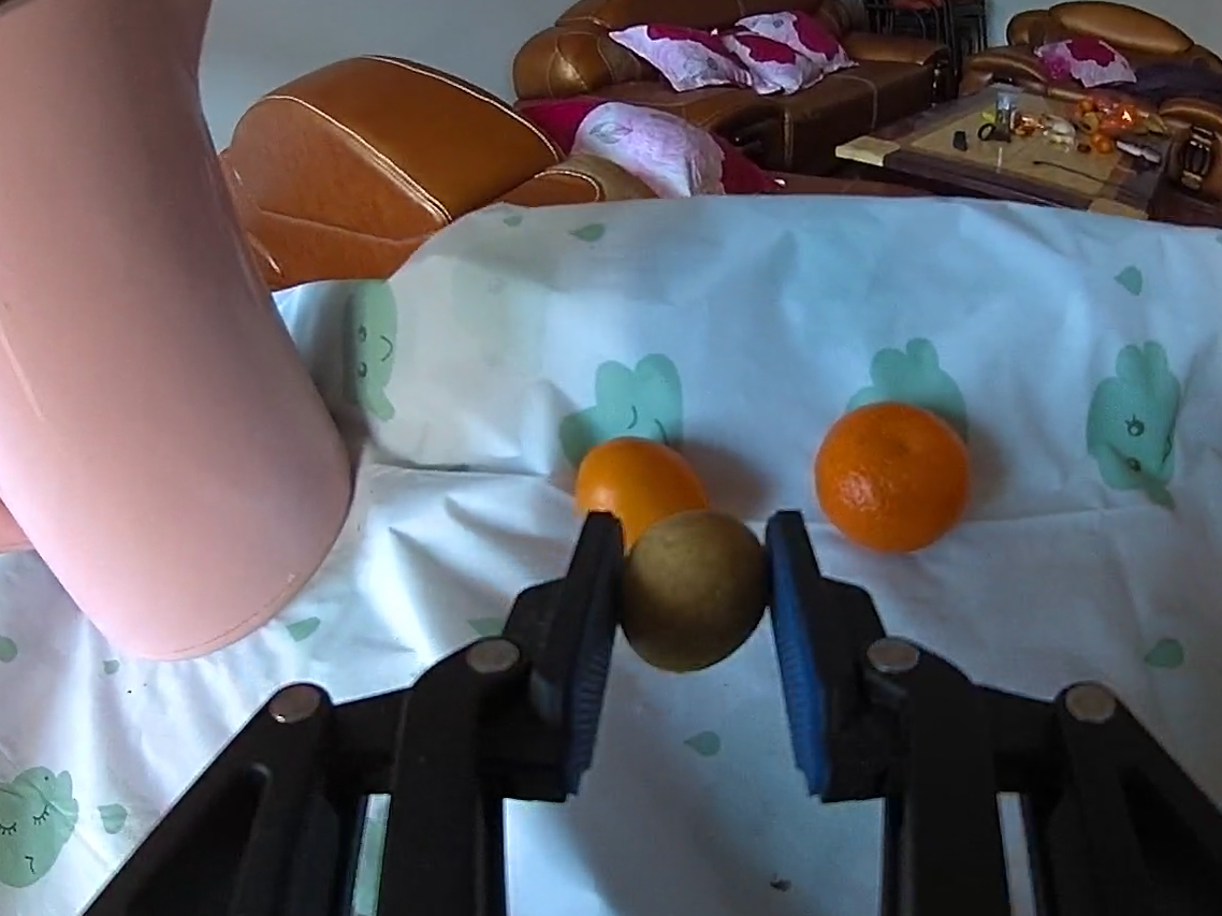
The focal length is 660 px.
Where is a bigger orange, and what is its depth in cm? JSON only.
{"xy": [890, 478], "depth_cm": 17.5}
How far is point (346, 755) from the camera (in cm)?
6.4
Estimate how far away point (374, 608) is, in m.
0.176
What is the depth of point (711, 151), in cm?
127.6
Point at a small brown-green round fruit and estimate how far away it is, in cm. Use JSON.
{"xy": [695, 591], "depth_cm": 10.3}
